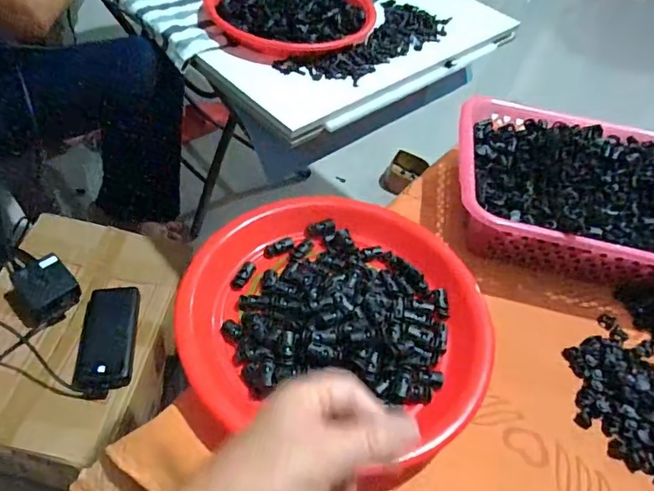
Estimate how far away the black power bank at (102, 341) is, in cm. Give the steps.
Edges: (118, 287), (98, 396)
Real size ≈ 16.3 cm
Size in pixels = sqrt((118 - 98)^2 + (396 - 287)^2) = 111 px
Focal length ≈ 510 px
Distance = focal length * real size / size in pixels = 510 * 16.3 / 111 = 74.9 cm
